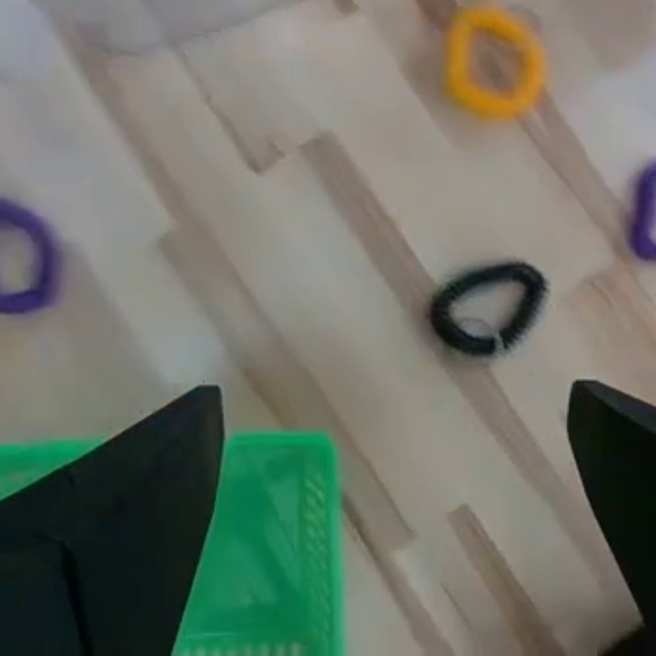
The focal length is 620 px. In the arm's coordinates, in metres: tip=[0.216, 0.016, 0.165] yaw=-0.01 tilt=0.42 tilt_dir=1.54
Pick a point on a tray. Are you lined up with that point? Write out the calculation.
Tray: pixel (266, 543)
Going straight down, the gripper lands at: (368, 371)
Offset right in the image ≈ -0.047 m
Offset up in the image ≈ -0.078 m
Image right, in the arm's axes = (cos(yaw), sin(yaw)) = (cos(-0.01), sin(-0.01)) = (1.000, -0.010)
Image up, in the arm's axes = (-sin(yaw), cos(yaw)) = (0.010, 1.000)
Move = offset right × image right + offset up × image up = -0.047 × (1.000, -0.010) + (-0.078) × (0.010, 1.000) = (-0.048, -0.078) m
New position = tip + move = (0.216, 0.016) + (-0.048, -0.078) = (0.168, -0.062) m
Length of the move = √((-0.048)² + (-0.078)²) = 0.092 m
Lined up (within 0.02 m)? 0.092 ≥ 0.02, so no
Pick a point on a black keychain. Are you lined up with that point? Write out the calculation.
Black keychain: pixel (486, 306)
Going straight down, the gripper lands at: (368, 371)
Offset right in the image ≈ 0.056 m
Offset up in the image ≈ 0.032 m
Image right, in the arm's axes = (cos(yaw), sin(yaw)) = (cos(-0.01), sin(-0.01)) = (1.000, -0.010)
Image up, in the arm's axes = (-sin(yaw), cos(yaw)) = (0.010, 1.000)
Move = offset right × image right + offset up × image up = 0.056 × (1.000, -0.010) + 0.032 × (0.010, 1.000) = (0.056, 0.031) m
New position = tip + move = (0.216, 0.016) + (0.056, 0.031) = (0.272, 0.047) m
Length of the move = √(0.056² + 0.031²) = 0.064 m
Lined up (within 0.02 m)? 0.064 ≥ 0.02, so no
